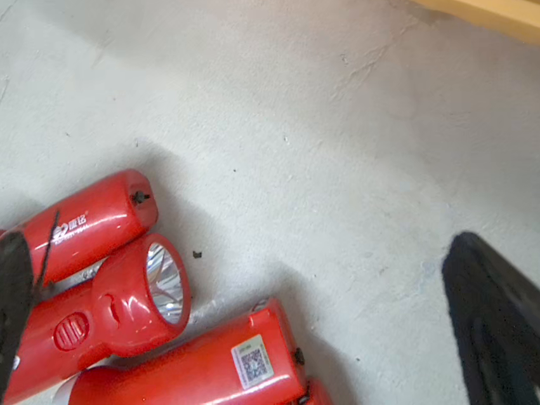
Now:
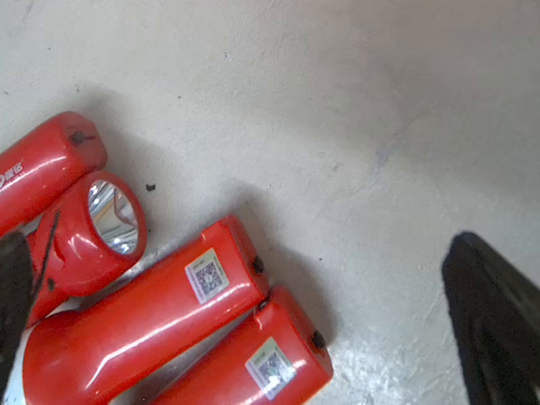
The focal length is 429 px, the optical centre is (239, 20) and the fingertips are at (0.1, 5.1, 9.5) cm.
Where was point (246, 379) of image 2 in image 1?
out of view
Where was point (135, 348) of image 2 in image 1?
out of view
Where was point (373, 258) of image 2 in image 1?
[411, 369]
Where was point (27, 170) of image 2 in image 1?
[90, 223]
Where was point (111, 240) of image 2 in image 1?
[162, 307]
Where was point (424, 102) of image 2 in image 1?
[475, 221]
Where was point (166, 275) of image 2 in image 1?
[211, 352]
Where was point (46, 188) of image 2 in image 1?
[105, 243]
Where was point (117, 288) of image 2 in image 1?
[159, 354]
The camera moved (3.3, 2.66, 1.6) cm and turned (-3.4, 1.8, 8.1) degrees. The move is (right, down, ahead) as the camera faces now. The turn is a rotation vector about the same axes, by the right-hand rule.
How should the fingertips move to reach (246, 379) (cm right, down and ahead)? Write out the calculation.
Same point in image 1: out of view, so can't triangulate
Estimated depth ≈ 17.5 cm
Right of the camera ≈ 0.3 cm
Down from the camera ≈ 13.7 cm
From the fingertips = (right, down, depth) - fingertips = (0.3, 13.7, 17.5) - (0.1, 5.1, 9.5) = (0.2, 8.6, 8.0) cm
Between the fingers? no
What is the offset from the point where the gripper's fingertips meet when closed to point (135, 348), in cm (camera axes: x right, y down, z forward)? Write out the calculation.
Same point in image 1: out of view, so can't triangulate
Estimated depth ≈ 18.5 cm
Right of the camera ≈ -4.5 cm
Down from the camera ≈ 13.2 cm
From the fingertips = (right, down, depth) - fingertips = (-4.5, 13.2, 18.5) - (0.1, 5.1, 9.5) = (-4.6, 8.1, 9.0) cm
Between the fingers? no
